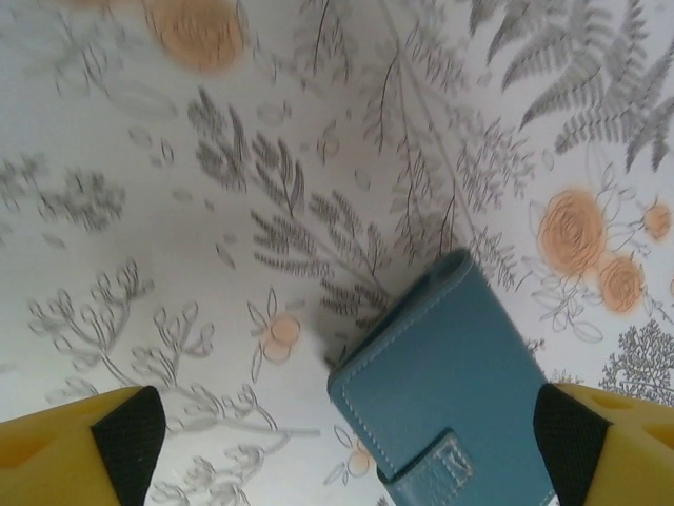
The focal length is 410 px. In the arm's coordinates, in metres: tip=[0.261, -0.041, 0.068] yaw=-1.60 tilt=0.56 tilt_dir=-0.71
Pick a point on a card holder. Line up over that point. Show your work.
Card holder: pixel (436, 390)
Where the gripper would land: (289, 346)
Gap right in the picture: about 0.044 m
Gap up in the picture: about -0.014 m
Picture right, in the arm's axes = (cos(yaw), sin(yaw)) = (cos(-1.60), sin(-1.60)) = (-0.029, -1.000)
Picture up, in the arm's axes = (-sin(yaw), cos(yaw)) = (1.000, -0.029)
Move = gap right * picture right + gap up * picture up = 0.044 * (-0.029, -1.000) + (-0.014) * (1.000, -0.029) = (-0.015, -0.044) m
Target = tip + move = (0.261, -0.041) + (-0.015, -0.044) = (0.246, -0.085) m
Length of the move = sqrt((-0.015)^2 + (-0.044)^2) = 0.046 m
Lined up before the move (within 0.02 m)? 0.046 >= 0.02, so no
